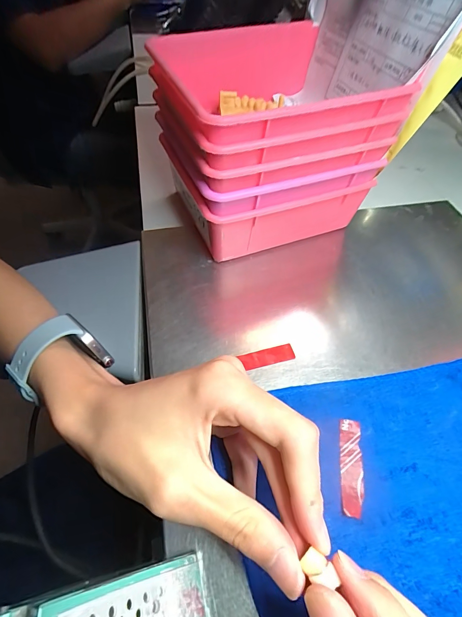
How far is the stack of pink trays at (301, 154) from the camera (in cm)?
31.6
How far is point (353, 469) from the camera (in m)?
0.212
